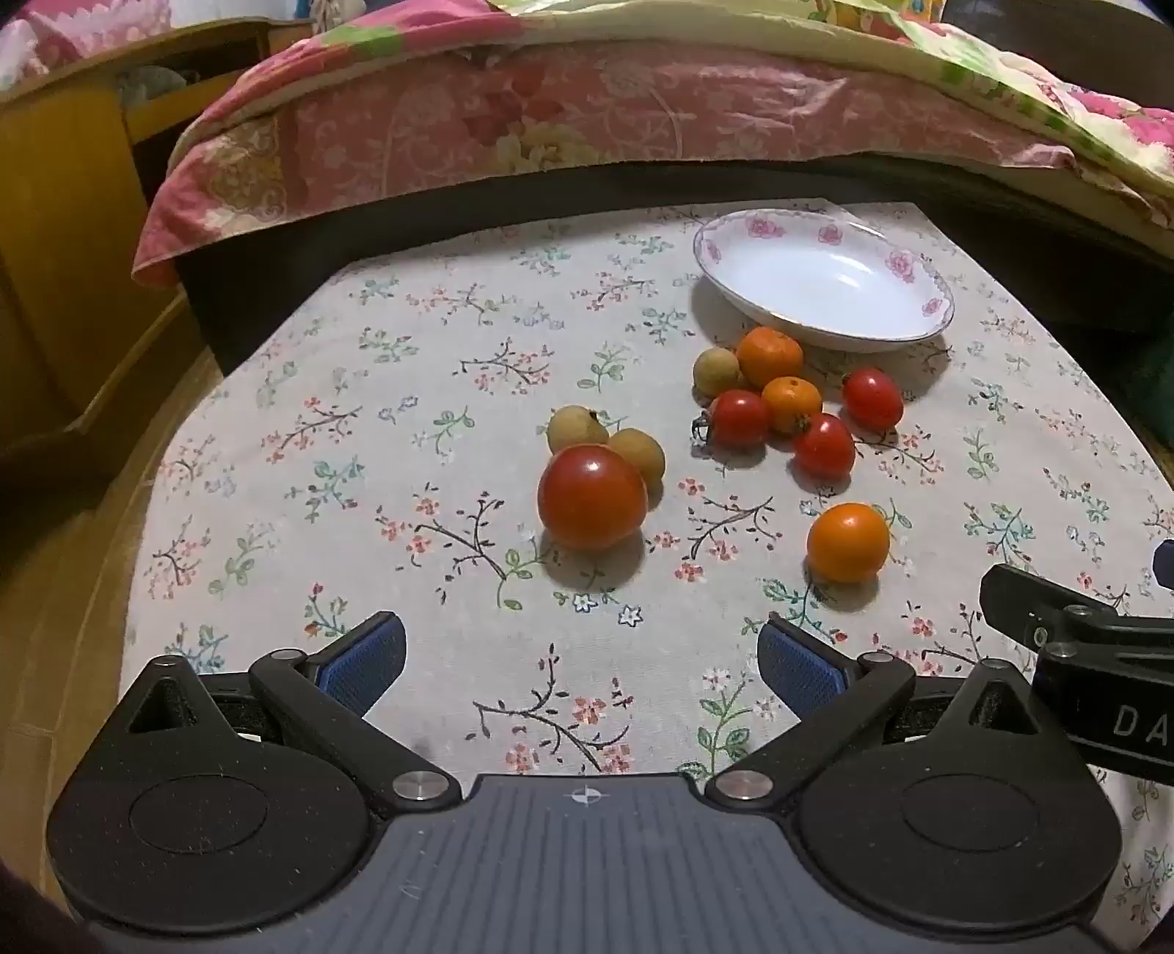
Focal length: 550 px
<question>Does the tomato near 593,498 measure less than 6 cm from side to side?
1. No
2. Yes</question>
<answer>2</answer>
